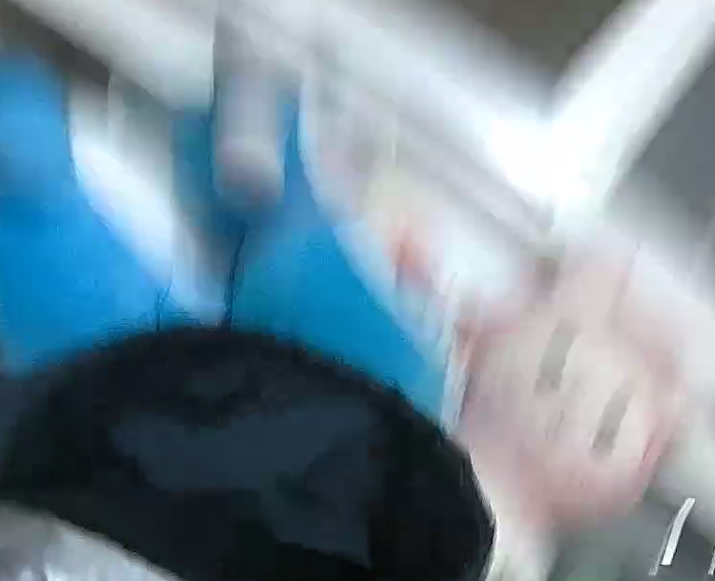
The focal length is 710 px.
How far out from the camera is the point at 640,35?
22.33 inches

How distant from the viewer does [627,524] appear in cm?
47.6

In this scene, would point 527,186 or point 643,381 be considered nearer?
point 643,381

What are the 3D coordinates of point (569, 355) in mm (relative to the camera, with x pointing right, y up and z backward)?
(131, -37, -431)

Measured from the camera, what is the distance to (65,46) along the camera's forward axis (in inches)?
21.24

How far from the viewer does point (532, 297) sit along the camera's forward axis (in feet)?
1.50

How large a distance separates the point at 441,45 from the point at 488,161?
0.10m

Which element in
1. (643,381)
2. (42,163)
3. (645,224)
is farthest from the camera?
(645,224)

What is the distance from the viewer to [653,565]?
17.86 inches

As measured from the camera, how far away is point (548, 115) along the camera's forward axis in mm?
534

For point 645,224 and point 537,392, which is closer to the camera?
point 537,392

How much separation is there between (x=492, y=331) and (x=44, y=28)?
1.458ft

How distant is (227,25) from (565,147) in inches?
11.07

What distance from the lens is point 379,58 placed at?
0.54 metres

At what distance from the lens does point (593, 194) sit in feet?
1.73

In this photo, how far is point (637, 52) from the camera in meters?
0.56

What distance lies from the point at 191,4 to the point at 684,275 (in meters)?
0.45

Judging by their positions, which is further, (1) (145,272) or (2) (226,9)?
(2) (226,9)

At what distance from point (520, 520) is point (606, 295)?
0.16 metres

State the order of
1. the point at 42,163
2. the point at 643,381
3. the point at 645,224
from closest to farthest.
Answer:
the point at 42,163 → the point at 643,381 → the point at 645,224

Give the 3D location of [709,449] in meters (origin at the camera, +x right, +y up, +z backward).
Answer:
(0.287, -0.120, -0.525)

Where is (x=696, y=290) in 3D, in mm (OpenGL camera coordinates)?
(264, 9, -521)

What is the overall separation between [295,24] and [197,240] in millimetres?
268
